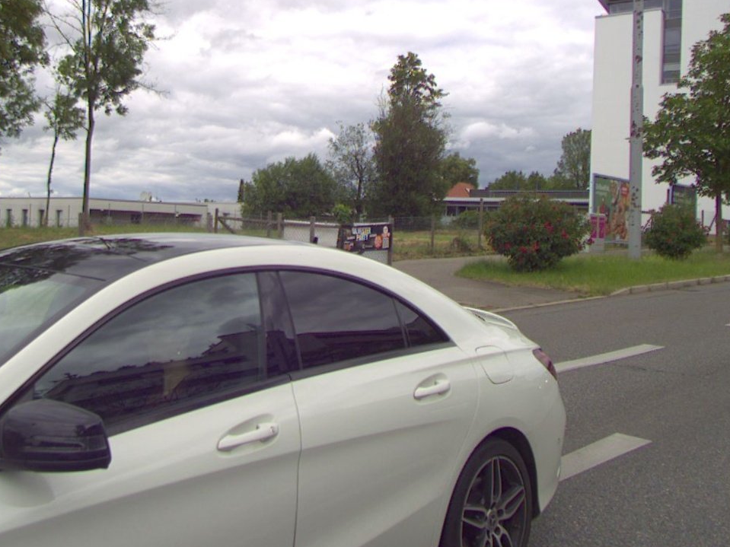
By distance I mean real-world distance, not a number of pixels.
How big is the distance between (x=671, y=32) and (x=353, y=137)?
36.0 meters

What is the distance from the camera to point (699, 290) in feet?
57.5

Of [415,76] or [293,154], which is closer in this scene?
[293,154]

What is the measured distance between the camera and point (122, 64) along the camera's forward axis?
2937 centimetres

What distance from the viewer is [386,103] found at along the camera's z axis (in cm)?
6188

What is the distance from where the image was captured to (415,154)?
59.7 meters

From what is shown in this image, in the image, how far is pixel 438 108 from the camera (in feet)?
221

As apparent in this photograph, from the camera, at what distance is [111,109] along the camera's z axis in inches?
1202

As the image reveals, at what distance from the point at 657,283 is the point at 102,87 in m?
22.3

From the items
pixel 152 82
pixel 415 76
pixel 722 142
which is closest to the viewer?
pixel 722 142

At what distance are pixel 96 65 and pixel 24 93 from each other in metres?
6.91

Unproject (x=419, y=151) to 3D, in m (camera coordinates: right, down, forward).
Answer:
(4.03, -9.07, 59.24)

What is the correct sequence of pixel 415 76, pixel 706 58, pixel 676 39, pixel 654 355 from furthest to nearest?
pixel 676 39, pixel 415 76, pixel 706 58, pixel 654 355

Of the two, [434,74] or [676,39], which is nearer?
[434,74]

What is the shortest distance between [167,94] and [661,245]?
67.5 feet

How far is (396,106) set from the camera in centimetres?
5947

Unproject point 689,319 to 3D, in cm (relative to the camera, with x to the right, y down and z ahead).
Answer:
(482, 63, 1256)

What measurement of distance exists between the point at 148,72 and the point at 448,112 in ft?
122

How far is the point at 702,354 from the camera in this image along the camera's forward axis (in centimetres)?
939

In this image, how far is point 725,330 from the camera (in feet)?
37.2

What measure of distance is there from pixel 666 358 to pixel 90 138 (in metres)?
27.9

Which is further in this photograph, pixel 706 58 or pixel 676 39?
pixel 676 39

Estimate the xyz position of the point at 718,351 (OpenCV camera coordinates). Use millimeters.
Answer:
(4010, 836, 9642)
